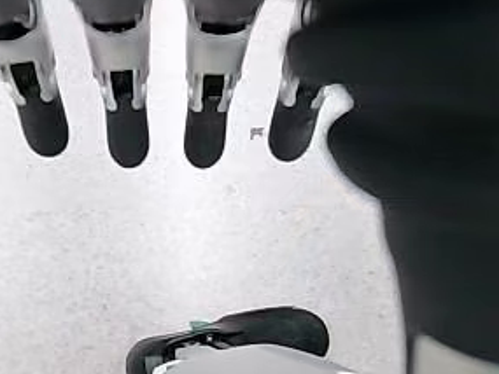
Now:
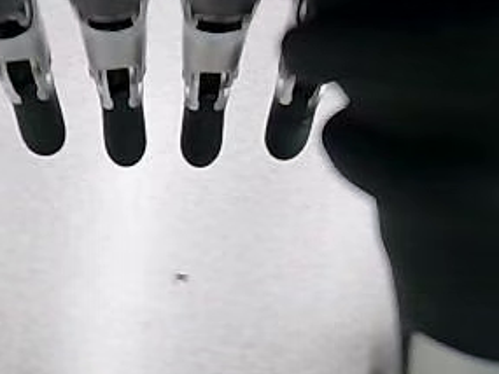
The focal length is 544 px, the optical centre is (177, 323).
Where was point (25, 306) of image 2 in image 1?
[102, 190]
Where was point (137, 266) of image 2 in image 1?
hidden
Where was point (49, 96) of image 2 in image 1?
on the gripper
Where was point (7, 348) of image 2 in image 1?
[94, 235]
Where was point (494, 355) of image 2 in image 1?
on the gripper
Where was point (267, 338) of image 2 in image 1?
hidden
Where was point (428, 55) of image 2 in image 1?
on the gripper
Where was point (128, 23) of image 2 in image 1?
on the gripper
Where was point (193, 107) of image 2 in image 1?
on the gripper
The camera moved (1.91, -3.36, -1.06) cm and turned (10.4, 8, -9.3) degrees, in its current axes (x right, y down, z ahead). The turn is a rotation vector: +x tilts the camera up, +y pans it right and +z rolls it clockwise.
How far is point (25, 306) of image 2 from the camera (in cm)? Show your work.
Same point in image 1: (102, 190)
Lens distortion: small
With the camera's turn undone = (102, 190) rotated by (-10.4, -8, 9.3) degrees = (41, 272)
Parallax in y = 272 - 306 = -34 px
Pixels from centre = 272 - 323 = -51 px
Depth = (focal length * move down - pixels from centre * move ahead) / parallax = (544 * (-3.36) - (-51) * (-1.06)) / (-34) = (-1827.84 - 54.06) / (-34) = -1881.9 / (-34) = 55.4 cm
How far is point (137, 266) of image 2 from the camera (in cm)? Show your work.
Same point in image 1: hidden, so can't triangulate
Estimated depth ≈ 58.5 cm
